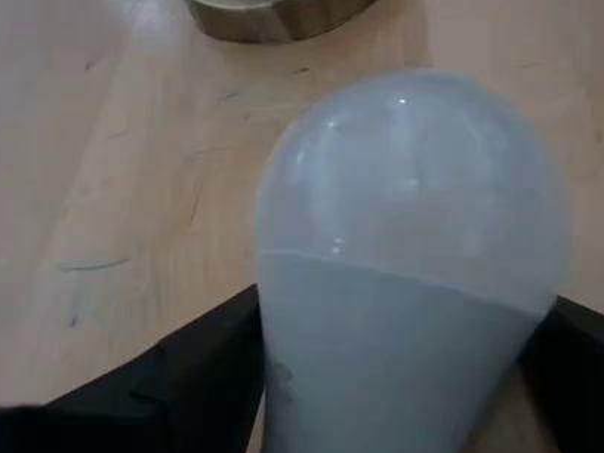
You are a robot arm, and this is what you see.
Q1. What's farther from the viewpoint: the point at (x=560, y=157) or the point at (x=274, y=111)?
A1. the point at (x=274, y=111)

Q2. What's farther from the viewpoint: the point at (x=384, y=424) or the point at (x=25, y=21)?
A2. the point at (x=25, y=21)

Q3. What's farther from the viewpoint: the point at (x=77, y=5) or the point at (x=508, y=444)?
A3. the point at (x=77, y=5)

